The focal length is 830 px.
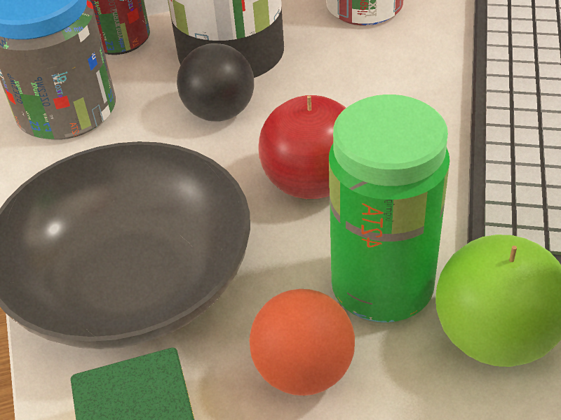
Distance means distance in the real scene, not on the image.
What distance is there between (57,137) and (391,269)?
0.290m

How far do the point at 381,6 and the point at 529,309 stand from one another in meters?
0.344

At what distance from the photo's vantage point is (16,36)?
0.550 m

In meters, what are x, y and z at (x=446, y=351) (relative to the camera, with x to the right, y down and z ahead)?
(0.094, 0.080, 0.471)

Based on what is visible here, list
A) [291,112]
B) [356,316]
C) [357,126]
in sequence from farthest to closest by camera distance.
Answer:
[291,112], [356,316], [357,126]

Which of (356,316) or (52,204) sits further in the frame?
(52,204)

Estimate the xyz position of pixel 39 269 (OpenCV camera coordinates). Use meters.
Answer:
(-0.150, 0.037, 0.517)

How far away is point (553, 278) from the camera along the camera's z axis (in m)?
0.426

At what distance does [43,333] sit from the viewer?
0.444 meters

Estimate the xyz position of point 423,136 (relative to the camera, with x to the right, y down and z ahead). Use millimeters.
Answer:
(70, -36, 408)

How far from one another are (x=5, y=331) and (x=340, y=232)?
1.072 metres

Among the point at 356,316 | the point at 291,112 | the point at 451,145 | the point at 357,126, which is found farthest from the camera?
the point at 451,145

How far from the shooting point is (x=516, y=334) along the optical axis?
16.52 inches

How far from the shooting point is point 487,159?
553mm

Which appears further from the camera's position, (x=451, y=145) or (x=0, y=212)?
(x=451, y=145)

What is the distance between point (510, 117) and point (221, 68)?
0.206m

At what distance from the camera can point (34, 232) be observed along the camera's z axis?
0.528 meters

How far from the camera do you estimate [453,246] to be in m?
0.524

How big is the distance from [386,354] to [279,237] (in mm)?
111

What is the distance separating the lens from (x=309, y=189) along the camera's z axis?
1.737 ft

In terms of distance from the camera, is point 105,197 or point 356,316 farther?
point 105,197

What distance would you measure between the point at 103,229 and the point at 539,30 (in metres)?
0.370

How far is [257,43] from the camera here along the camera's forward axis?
0.638 m
